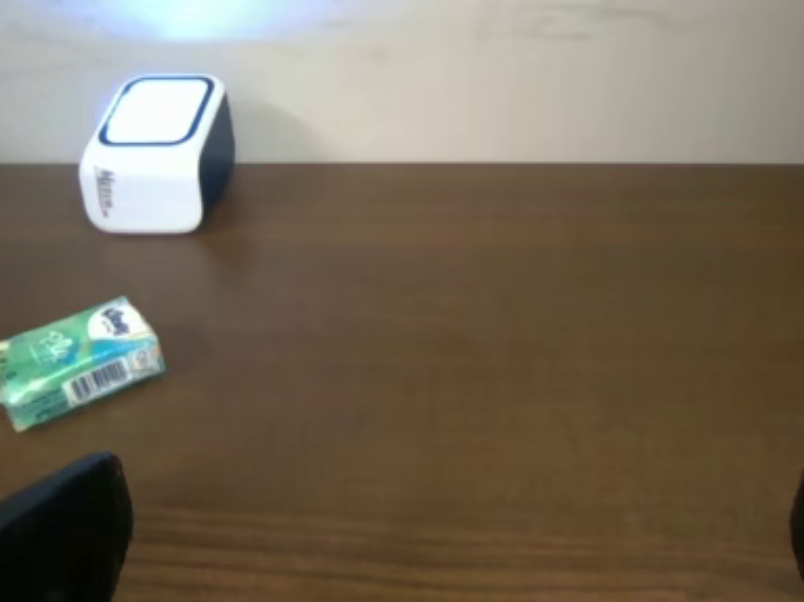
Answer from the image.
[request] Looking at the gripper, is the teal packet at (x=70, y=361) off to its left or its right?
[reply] Left.
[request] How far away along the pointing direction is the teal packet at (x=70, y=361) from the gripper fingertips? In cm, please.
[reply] 21.3 cm.
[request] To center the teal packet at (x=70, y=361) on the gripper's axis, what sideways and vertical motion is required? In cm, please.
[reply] 19.8 cm to the left, then 12.7 cm down.
